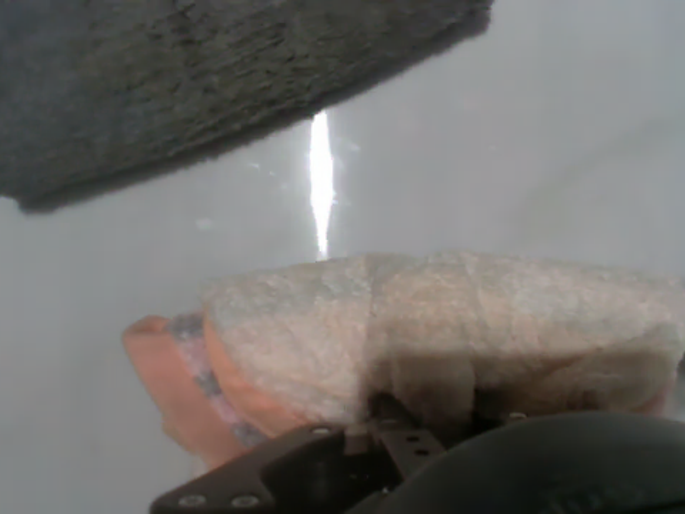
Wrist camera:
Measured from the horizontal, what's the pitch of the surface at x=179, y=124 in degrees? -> 29
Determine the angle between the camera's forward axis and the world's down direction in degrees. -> 1
